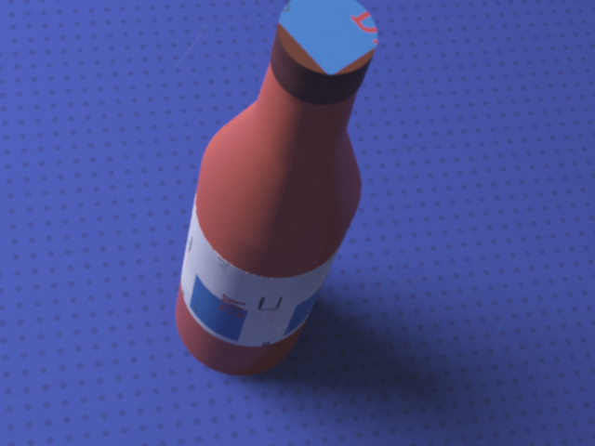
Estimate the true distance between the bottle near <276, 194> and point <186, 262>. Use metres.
0.100

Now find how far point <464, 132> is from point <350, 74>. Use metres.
0.283

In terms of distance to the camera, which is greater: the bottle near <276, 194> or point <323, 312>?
point <323, 312>

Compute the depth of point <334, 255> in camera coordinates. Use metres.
0.443

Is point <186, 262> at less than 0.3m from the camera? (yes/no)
no

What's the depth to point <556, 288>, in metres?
0.581

